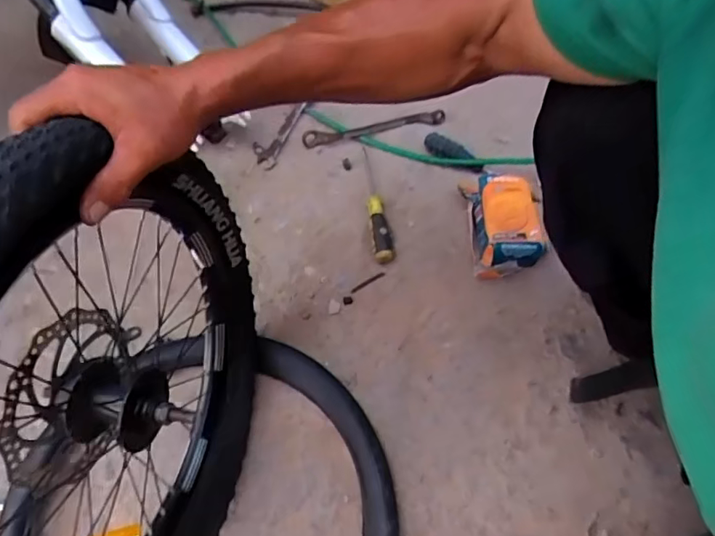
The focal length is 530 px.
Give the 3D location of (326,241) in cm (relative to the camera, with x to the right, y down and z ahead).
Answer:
(-4.6, -3.9, 78.3)

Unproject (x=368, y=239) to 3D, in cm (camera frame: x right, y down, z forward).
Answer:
(1.5, -4.2, 76.6)

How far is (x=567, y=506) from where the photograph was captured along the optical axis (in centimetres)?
61.6

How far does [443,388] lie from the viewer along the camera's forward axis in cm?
67.5

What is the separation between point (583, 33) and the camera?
323 mm

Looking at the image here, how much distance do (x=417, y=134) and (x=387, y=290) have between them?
0.276 m

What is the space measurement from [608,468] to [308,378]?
0.375 metres

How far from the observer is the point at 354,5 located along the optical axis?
0.390 m

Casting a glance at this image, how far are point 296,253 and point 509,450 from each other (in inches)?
15.25

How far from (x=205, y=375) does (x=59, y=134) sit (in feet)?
1.140

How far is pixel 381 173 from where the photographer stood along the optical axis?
2.627 feet

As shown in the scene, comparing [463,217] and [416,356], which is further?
[463,217]

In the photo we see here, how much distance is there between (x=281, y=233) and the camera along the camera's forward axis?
781mm

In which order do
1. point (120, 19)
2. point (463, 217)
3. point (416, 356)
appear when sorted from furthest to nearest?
point (120, 19)
point (463, 217)
point (416, 356)

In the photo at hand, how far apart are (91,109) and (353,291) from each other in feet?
1.439

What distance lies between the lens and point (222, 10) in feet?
3.100

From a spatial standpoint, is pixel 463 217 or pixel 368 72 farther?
pixel 463 217

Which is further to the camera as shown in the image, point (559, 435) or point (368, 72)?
point (559, 435)

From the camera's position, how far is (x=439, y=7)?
0.383 m

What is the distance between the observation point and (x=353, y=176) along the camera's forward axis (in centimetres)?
81.5

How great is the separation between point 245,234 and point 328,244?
0.392 feet

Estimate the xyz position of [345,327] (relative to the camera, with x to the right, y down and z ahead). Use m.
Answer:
(-0.016, 0.079, 0.708)

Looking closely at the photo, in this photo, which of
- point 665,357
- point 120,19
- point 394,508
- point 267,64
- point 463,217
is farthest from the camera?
point 120,19
